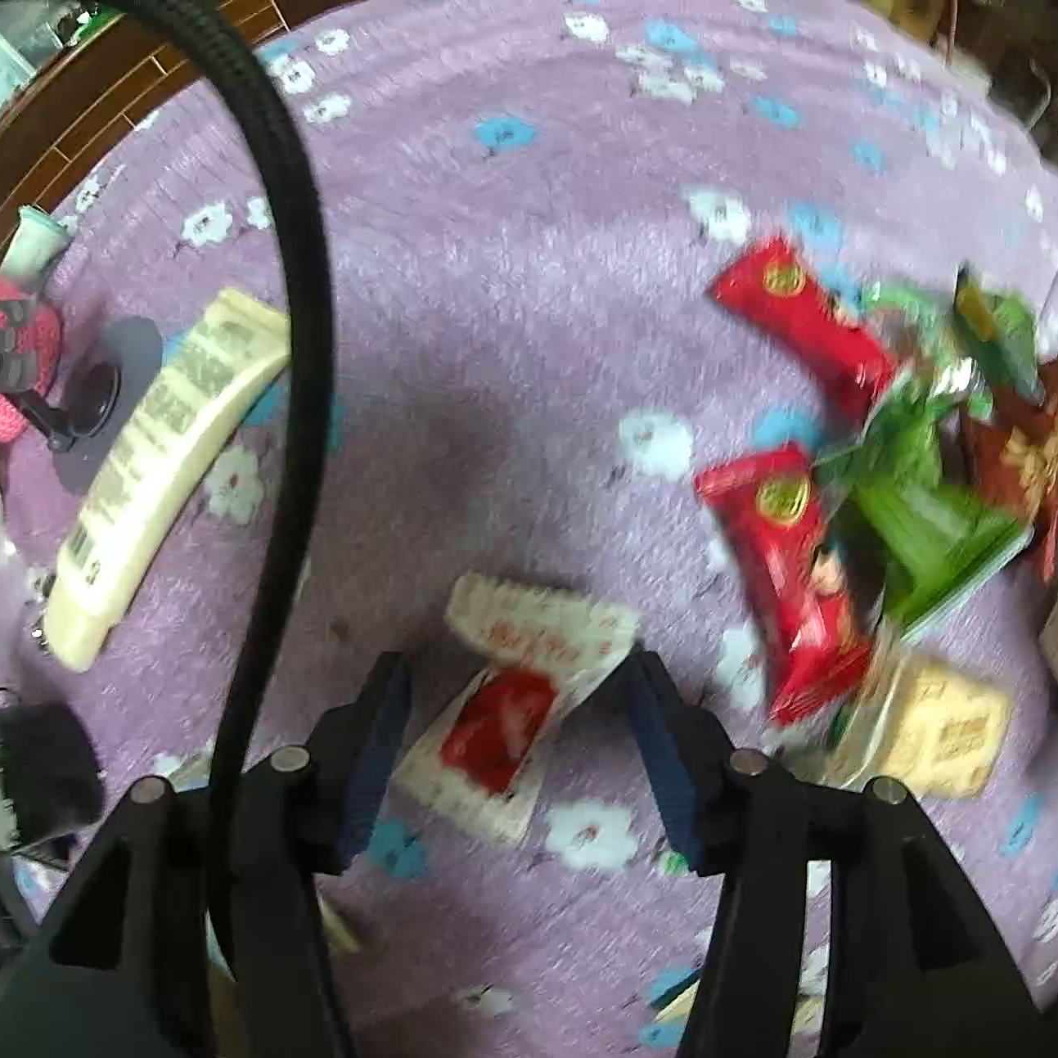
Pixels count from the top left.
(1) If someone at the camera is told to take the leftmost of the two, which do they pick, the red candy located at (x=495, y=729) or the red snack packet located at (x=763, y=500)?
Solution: the red candy
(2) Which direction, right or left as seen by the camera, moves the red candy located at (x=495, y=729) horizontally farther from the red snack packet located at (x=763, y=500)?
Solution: left
